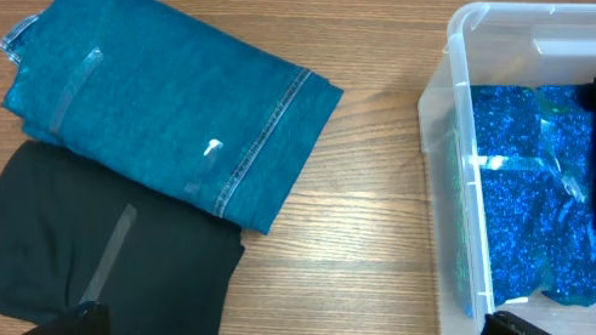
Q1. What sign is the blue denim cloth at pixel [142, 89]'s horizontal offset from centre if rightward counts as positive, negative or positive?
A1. Negative

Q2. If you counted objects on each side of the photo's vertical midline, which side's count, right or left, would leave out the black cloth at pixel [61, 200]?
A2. Right

